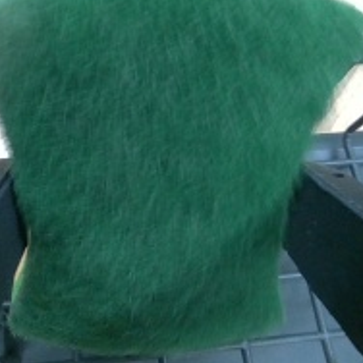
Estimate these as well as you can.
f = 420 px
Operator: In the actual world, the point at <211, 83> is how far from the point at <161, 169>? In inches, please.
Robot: 0.7 in
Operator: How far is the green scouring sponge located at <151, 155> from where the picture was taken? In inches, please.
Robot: 2.9 in
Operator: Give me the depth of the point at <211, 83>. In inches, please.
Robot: 2.7 in
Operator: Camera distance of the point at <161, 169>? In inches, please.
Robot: 2.9 in
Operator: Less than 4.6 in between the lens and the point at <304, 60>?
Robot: yes
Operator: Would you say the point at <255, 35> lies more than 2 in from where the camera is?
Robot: yes
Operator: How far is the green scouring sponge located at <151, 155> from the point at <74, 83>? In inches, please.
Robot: 0.7 in
